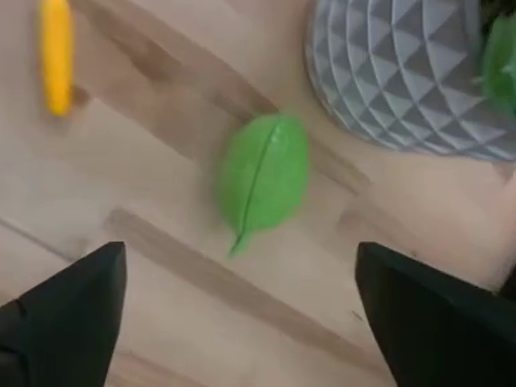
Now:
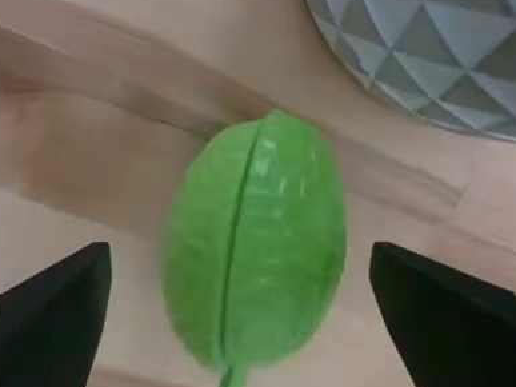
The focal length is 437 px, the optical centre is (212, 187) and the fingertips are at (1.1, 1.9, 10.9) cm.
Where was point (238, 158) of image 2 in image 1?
[263, 134]
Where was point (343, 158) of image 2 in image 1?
[312, 147]
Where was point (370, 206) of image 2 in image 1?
[321, 175]
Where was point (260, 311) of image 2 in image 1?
[268, 195]
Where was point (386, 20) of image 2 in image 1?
[339, 81]
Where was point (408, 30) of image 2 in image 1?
[348, 85]
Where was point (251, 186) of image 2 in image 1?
[269, 146]
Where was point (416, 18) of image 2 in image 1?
[351, 81]
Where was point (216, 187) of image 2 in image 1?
[250, 145]
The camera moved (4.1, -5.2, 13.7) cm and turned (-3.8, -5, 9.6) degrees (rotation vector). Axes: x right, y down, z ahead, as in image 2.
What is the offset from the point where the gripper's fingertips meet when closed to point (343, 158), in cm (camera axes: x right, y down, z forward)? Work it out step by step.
Same point in image 1: (312, 147)
Lens distortion: small
Corrected for the turn = (312, 147) rotated by (3.8, 5, -9.6) degrees = (343, 96)
Disparity in y = 96 − 158 = -62 px
Pixels from centre = 96 − 187 = -91 px
Depth = (focal length × move down − pixels from centre × move ahead) ÷ disparity = (437 × (-5.2) − (-91) × 13.7) ÷ (-62) = (-2272.4 − (-1246.7)) ÷ (-62) = -1025.7 ÷ (-62) = 16.5 cm
Right of the camera = (x − centre x) × depth ÷ focal length = (343 − 212) × 16.5 ÷ 437 = 4.9 cm
Down from the camera = (y − centre y) × depth ÷ focal length = (158 − 187) × 16.5 ÷ 437 = -1.1 cm
From the fingertips = (right, down, depth) − fingertips = (4.9, -1.1, 16.5) − (1.1, 1.9, 10.9) = (3.8, -3.0, 5.6) cm
Between the fingers? no
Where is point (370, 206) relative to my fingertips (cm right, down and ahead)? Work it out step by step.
Same point in image 1: (321, 175)
Lens distortion: small
Corrected for the turn = (321, 175) rotated by (3.8, 5, -9.6) degrees = (357, 123)
Disparity in y = 123 − 206 = -83 px
Pixels from centre = 123 − 187 = -64 px
Depth = (focal length × move down − pixels from centre × move ahead) ÷ disparity = (437 × (-5.2) − (-64) × 13.7) ÷ (-83) = (-2272.4 − (-876.8)) ÷ (-83) = -1395.6 ÷ (-83) = 16.8 cm
Right of the camera = (x − centre x) × depth ÷ focal length = (370 − 212) × 16.8 ÷ 437 = 6.1 cm
Down from the camera = (y − centre y) × depth ÷ focal length = (206 − 187) × 16.8 ÷ 437 = 0.7 cm
From the fingertips = (right, down, depth) − fingertips = (6.1, 0.7, 16.8) − (1.1, 1.9, 10.9) = (5.0, -1.2, 5.9) cm
Between the fingers? no
